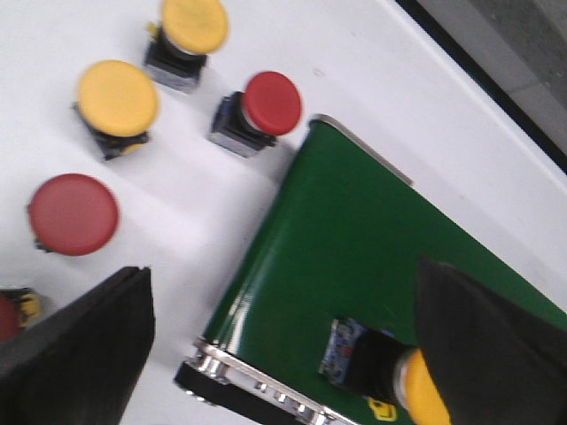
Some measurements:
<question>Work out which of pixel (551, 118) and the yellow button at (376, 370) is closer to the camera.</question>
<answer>yellow button at (376, 370)</answer>
